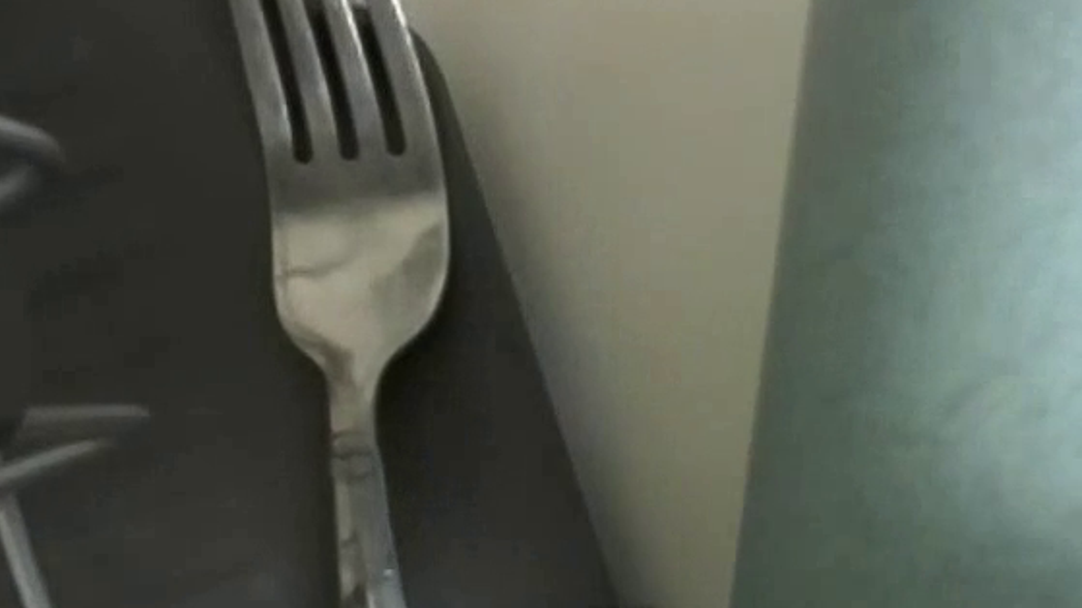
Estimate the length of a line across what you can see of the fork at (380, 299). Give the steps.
Physical size ≈ 2.3 cm
Opposite edges: (280, 318), (442, 289)
Size in the image = √((442 − 280)² + (318 − 289)²) = 165 px
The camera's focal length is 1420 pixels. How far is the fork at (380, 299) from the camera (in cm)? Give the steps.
Depth = focal length × physical size ÷ size in the image = 1420 × 2.3 ÷ 165 = 19.8 cm
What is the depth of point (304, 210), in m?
0.198
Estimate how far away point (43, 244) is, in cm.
20.4
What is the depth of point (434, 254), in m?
0.198
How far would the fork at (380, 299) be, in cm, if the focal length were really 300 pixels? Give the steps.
Depth = focal length × physical size ÷ size in the image = 300 × 2.3 ÷ 165 = 4.2 cm
